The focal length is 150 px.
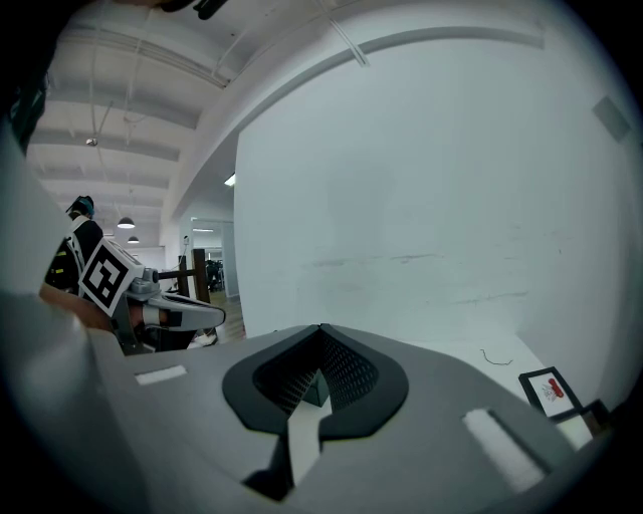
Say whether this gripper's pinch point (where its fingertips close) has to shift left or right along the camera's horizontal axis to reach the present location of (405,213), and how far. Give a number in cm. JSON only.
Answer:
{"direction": "right", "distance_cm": 26.2}

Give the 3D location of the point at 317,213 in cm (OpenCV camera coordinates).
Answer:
(-1.9, -15.4, 58.4)

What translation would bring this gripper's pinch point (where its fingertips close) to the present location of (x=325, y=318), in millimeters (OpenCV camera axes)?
(16, 217, 481)

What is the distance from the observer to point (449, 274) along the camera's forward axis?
1.207ft

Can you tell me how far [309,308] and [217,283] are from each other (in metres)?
4.73

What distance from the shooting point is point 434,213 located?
38.4cm

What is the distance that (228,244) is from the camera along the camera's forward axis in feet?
12.54

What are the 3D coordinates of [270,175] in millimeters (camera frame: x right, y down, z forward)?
(-271, -402, 717)

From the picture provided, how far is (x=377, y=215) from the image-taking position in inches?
18.61

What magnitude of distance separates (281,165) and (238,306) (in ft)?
10.96

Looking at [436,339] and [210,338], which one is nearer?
[436,339]

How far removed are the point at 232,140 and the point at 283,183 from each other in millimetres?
875

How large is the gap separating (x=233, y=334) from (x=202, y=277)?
94.5 centimetres

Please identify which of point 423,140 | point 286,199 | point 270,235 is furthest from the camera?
point 270,235

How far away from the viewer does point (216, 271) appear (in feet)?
13.26

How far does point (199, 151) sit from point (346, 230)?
208.8 cm

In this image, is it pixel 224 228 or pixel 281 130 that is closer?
pixel 281 130

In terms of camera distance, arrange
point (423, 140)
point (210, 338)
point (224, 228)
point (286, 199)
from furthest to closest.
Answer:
point (224, 228) > point (210, 338) > point (286, 199) > point (423, 140)

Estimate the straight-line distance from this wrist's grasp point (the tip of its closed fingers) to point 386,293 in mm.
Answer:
427

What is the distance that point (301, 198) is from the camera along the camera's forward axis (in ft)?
2.03

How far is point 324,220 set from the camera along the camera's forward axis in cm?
57.3

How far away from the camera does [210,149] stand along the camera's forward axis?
1.09 meters

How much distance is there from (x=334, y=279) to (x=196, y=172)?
193.0 cm

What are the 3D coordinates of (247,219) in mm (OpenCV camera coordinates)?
(-440, -194, 824)

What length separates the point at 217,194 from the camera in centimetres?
320.5

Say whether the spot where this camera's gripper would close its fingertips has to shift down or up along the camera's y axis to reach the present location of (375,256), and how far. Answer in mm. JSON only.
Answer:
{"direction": "up", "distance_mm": 40}
